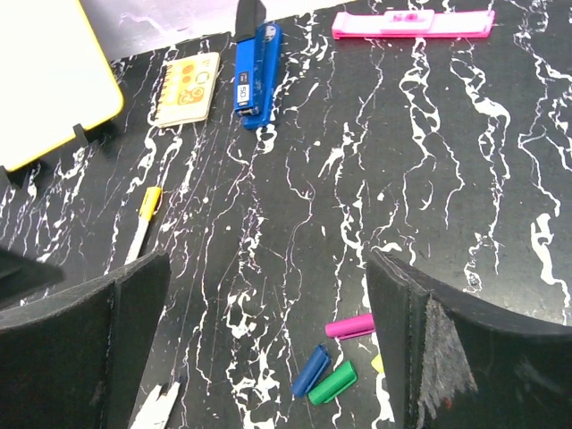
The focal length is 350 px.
**Question:** teleop check: sideways distance from claw to the blue cap at 320,359?
**Answer:** 3.4 cm to the right, approximately.

**Question:** Tell me whether the yellow-ended pen at 154,192 is left or right of the end effector.
**Answer:** Left, that's it.

**Question:** Could you tell me how far to the left or right the green cap at 344,375 is from the fingers?
**Answer:** Approximately 5.1 cm to the right.

**Question:** What distance along the pointing axis separates the jaws from the yellow-ended pen at 154,192?
**Answer:** 20.4 cm in the pointing direction.

**Question:** distance camera the blue cap at 320,359
**Answer:** 27.3 cm from the camera.

**Question:** From this vantage point, how far off is the green cap at 344,375?
**Answer:** Depth: 26.2 cm.

